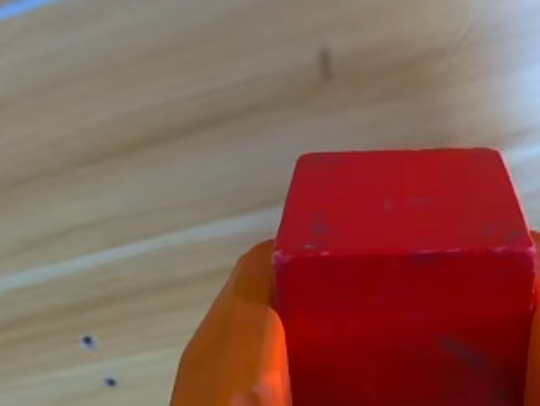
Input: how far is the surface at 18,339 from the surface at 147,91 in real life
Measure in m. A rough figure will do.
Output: 0.09 metres
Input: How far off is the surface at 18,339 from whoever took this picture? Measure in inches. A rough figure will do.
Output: 9 inches
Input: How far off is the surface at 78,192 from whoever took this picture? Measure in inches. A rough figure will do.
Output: 8 inches
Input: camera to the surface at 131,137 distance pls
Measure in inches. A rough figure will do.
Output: 7 inches
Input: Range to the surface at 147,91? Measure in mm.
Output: 176 millimetres
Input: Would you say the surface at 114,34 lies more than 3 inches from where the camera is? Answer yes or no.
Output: Yes
